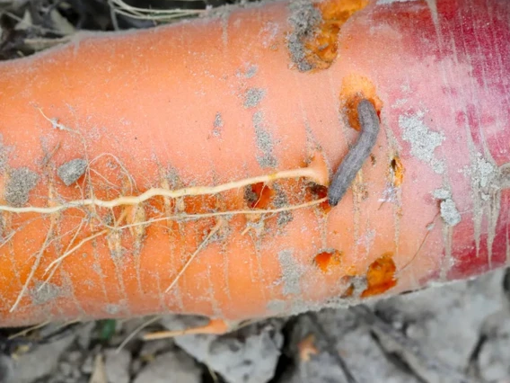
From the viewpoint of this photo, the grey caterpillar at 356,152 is 0.118 meters away.
